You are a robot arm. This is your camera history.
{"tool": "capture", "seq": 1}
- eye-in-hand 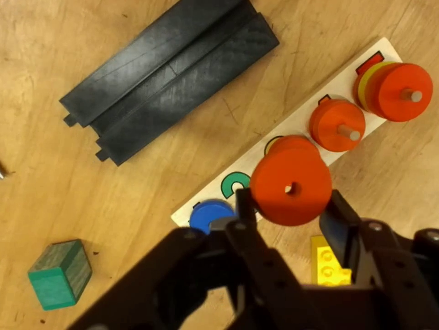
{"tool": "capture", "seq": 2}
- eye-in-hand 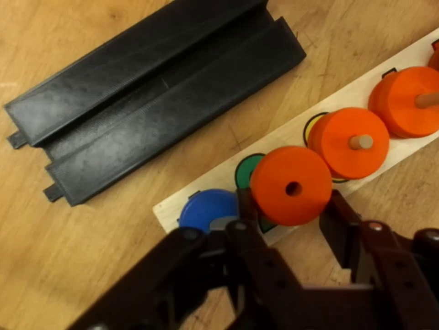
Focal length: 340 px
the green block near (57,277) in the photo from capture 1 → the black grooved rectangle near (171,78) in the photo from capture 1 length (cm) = 17
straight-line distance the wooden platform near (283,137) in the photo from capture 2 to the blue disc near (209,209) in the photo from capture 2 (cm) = 6
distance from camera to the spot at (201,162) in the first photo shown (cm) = 27
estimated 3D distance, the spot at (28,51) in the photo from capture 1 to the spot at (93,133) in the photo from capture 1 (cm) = 7
